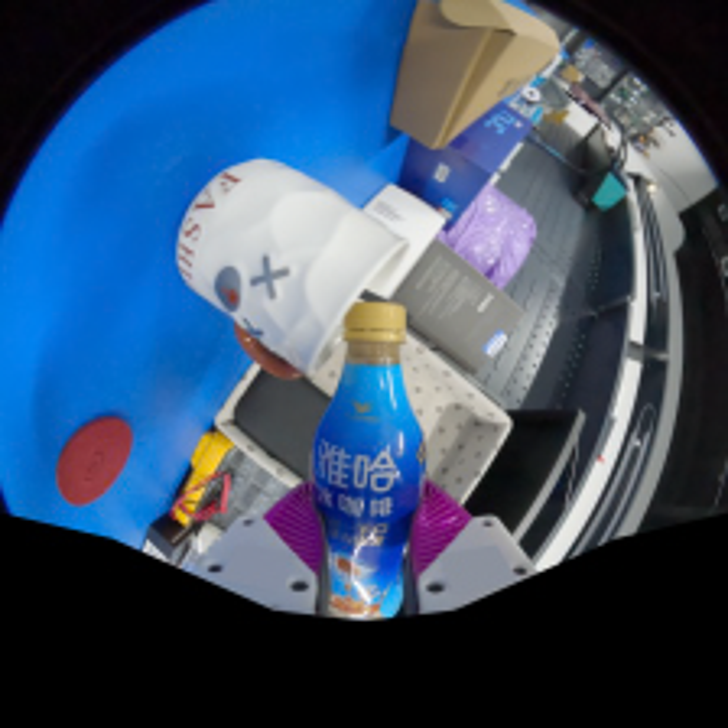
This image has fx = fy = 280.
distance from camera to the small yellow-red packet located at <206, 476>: 310mm
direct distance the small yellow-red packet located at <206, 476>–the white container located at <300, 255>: 342mm
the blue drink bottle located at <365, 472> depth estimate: 99mm
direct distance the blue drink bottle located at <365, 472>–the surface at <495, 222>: 494mm
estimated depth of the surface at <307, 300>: 98mm
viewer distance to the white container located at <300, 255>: 96mm
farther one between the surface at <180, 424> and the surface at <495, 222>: the surface at <495, 222>
